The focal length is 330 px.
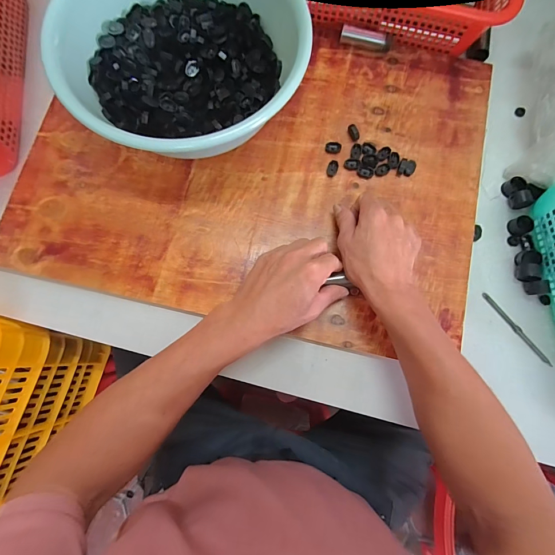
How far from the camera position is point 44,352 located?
47.3 cm

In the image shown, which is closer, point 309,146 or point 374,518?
point 374,518

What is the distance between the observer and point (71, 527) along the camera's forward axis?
0.255m

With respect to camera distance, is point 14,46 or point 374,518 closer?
point 374,518

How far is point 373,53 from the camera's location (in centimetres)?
48.7

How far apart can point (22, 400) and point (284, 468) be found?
0.375m

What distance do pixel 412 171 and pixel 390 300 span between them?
0.208m

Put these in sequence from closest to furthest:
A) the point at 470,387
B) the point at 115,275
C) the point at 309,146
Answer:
the point at 470,387, the point at 115,275, the point at 309,146

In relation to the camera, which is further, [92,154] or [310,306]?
[92,154]

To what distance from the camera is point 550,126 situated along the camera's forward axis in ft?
1.427

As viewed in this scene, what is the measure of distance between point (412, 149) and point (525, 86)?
20.0 cm

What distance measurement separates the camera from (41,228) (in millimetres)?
422

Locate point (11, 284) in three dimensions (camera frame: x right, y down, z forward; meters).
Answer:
(-0.346, 0.009, 0.425)

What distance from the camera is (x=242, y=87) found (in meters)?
0.447

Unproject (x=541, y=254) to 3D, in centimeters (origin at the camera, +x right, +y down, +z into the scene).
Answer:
(34.2, -2.9, 42.3)

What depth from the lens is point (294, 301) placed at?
32.6 cm

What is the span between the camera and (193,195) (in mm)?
437

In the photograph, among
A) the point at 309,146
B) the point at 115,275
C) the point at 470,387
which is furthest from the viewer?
the point at 309,146

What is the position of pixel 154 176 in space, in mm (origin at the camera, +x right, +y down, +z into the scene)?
(-166, -137, 443)

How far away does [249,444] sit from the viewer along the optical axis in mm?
494

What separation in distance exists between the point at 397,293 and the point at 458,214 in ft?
0.573

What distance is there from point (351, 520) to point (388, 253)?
0.262 meters

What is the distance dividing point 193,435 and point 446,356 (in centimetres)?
39.5
